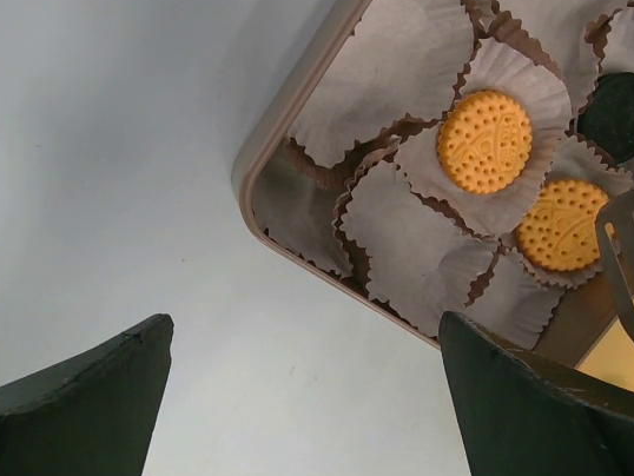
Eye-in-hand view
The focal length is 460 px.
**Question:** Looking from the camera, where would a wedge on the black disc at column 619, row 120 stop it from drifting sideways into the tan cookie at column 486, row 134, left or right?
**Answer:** Left

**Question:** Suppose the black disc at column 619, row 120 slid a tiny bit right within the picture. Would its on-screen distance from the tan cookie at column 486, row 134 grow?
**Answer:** Yes

